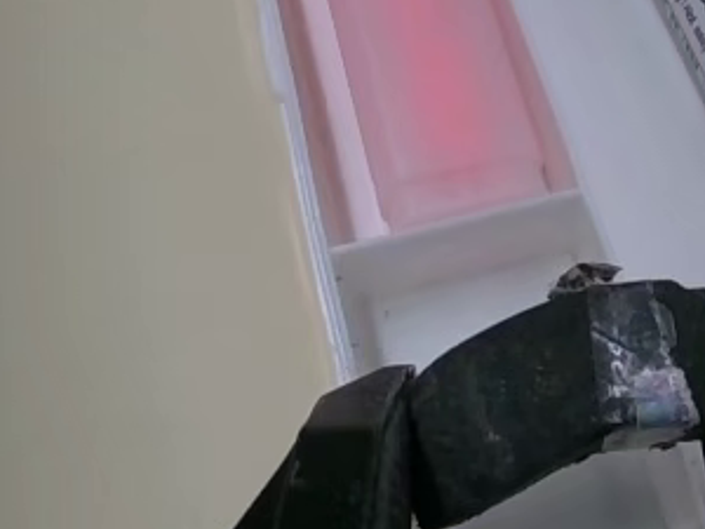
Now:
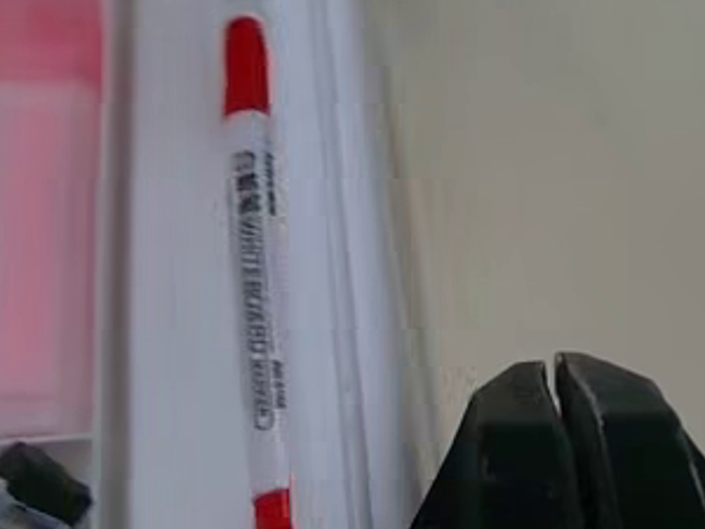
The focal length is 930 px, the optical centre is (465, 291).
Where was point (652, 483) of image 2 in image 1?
on the gripper
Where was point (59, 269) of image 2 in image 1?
[460, 22]
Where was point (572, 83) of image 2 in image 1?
out of view
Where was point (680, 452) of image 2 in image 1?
on the gripper
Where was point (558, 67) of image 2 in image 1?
out of view
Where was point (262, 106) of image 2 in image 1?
out of view
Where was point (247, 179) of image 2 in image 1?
out of view
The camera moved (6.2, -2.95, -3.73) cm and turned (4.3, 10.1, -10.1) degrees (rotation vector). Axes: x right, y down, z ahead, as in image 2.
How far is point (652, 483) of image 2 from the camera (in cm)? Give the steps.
Same point in image 1: it moves with the camera, so can't triangulate
Estimated depth ≈ 7.0 cm
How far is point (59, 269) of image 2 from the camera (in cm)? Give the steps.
Same point in image 1: (460, 22)
Lens distortion: small
Corrected for the turn = (460, 22) rotated by (-4.3, -10.1, 10.1) degrees = (338, 82)
Shift in x = 338 - 59 = 279 px
Pixels from centre = 338 - 465 = -127 px
Depth = (focal length × move right - pixels from centre × move ahead) / shift = (930 × 6.2 - (-127) × (-3.73)) / 279 = (5766 - 473.71) / 279 = 5292.29 / 279 = 19.0 cm
